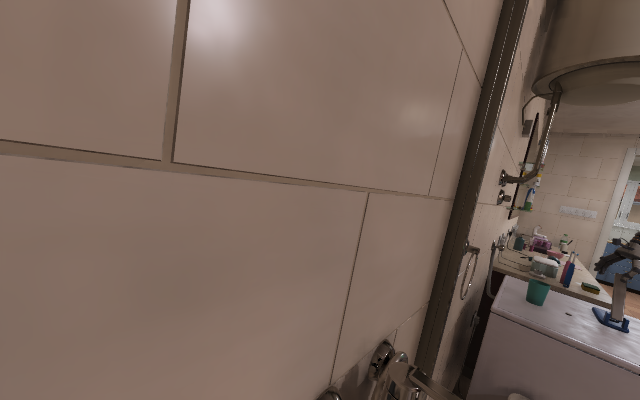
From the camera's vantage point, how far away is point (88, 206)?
4.14 inches

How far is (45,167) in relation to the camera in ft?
0.31

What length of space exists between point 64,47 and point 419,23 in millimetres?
315

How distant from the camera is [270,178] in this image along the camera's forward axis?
17.3cm

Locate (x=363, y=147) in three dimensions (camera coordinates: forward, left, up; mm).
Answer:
(249, -44, 53)

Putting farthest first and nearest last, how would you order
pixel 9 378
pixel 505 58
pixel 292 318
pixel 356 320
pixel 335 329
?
pixel 505 58, pixel 356 320, pixel 335 329, pixel 292 318, pixel 9 378

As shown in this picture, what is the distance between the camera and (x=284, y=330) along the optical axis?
0.717 feet

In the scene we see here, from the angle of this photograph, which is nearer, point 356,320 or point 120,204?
point 120,204

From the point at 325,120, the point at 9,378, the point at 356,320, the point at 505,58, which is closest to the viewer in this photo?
the point at 9,378

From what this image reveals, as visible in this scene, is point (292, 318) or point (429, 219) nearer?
point (292, 318)

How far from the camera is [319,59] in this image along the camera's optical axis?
18.2 centimetres

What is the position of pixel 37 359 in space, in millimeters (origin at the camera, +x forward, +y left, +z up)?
(104, 119, -67)

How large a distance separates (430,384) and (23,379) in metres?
0.34

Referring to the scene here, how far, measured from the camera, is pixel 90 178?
4.09 inches

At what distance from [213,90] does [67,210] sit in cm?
8.5

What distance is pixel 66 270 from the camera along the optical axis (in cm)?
10.4

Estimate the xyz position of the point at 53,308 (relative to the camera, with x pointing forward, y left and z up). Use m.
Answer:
(0.104, 0.113, -0.046)

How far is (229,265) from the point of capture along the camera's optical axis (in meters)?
0.16

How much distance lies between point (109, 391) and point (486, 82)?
2.327ft

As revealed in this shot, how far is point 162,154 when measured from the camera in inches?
4.81

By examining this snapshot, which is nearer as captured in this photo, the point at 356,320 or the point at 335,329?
the point at 335,329

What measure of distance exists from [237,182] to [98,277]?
8.0 centimetres

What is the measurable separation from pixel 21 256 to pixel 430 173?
441 mm
